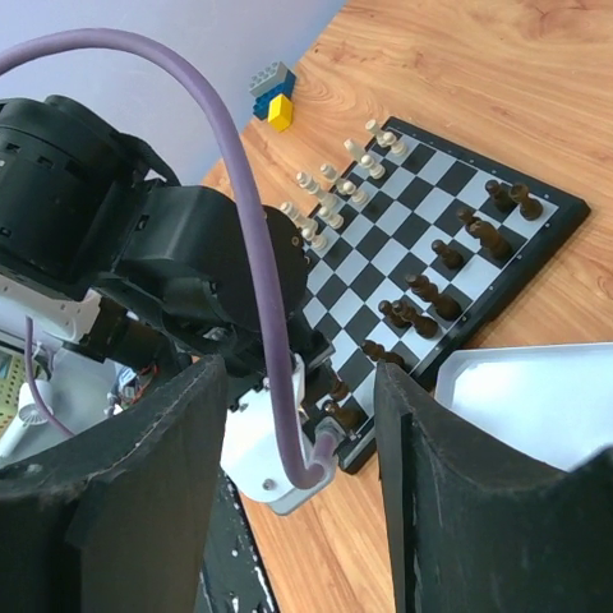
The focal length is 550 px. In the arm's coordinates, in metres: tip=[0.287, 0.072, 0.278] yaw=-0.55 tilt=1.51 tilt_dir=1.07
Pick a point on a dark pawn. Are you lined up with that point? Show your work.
Dark pawn: at (447, 254)
Going straight down, the gripper lands at: (589, 542)
Gap right in the picture ≈ -0.045 m
Gap up in the picture ≈ 0.227 m
Picture right, in the arm's axes = (cos(yaw), sin(yaw)) = (cos(-0.55), sin(-0.55)) = (0.853, -0.523)
Picture up, in the arm's axes = (-sin(yaw), cos(yaw)) = (0.523, 0.853)
Move = gap right × picture right + gap up × picture up = -0.045 × (0.853, -0.523) + 0.227 × (0.523, 0.853) = (0.080, 0.217) m
Target = tip + move = (0.287, 0.072) + (0.080, 0.217) = (0.367, 0.289) m
Distance to move = √(0.080² + 0.217²) = 0.231 m
Lined up (within 0.02 m)? 0.231 ≥ 0.02, so no
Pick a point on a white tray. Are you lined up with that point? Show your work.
White tray: at (563, 399)
Going straight down, the gripper lands at: (589, 542)
Gap right in the picture ≈ 0.008 m, ignoring height (the point only appears left of the landing spot because of the viewpoint)
Gap up in the picture ≈ 0.088 m
Picture right, in the arm's axes = (cos(yaw), sin(yaw)) = (cos(-0.55), sin(-0.55)) = (0.853, -0.523)
Picture up, in the arm's axes = (-sin(yaw), cos(yaw)) = (0.523, 0.853)
Move = gap right × picture right + gap up × picture up = 0.008 × (0.853, -0.523) + 0.088 × (0.523, 0.853) = (0.053, 0.071) m
Target = tip + move = (0.287, 0.072) + (0.053, 0.071) = (0.340, 0.143) m
Distance to move = √(0.053² + 0.071²) = 0.089 m
Lined up (within 0.02 m)? 0.089 ≥ 0.02, so no
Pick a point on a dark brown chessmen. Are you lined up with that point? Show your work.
Dark brown chessmen: at (482, 230)
Going straight down, the gripper lands at: (589, 542)
Gap right in the picture ≈ -0.006 m
Gap up in the picture ≈ 0.214 m
Picture right, in the arm's axes = (cos(yaw), sin(yaw)) = (cos(-0.55), sin(-0.55)) = (0.853, -0.523)
Picture up, in the arm's axes = (-sin(yaw), cos(yaw)) = (0.523, 0.853)
Move = gap right × picture right + gap up × picture up = -0.006 × (0.853, -0.523) + 0.214 × (0.523, 0.853) = (0.107, 0.186) m
Target = tip + move = (0.287, 0.072) + (0.107, 0.186) = (0.394, 0.258) m
Distance to move = √(0.107² + 0.186²) = 0.215 m
Lined up (within 0.02 m)? 0.215 ≥ 0.02, so no
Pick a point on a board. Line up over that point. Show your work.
Board: at (436, 178)
Going straight down, the gripper lands at: (589, 542)
Gap right in the picture ≈ -0.048 m
Gap up in the picture ≈ 0.332 m
Picture right, in the arm's axes = (cos(yaw), sin(yaw)) = (cos(-0.55), sin(-0.55)) = (0.853, -0.523)
Picture up, in the arm's axes = (-sin(yaw), cos(yaw)) = (0.523, 0.853)
Move = gap right × picture right + gap up × picture up = -0.048 × (0.853, -0.523) + 0.332 × (0.523, 0.853) = (0.133, 0.308) m
Target = tip + move = (0.287, 0.072) + (0.133, 0.308) = (0.420, 0.380) m
Distance to move = √(0.133² + 0.308²) = 0.335 m
Already lined up (within 0.02 m)? 0.335 ≥ 0.02, so no
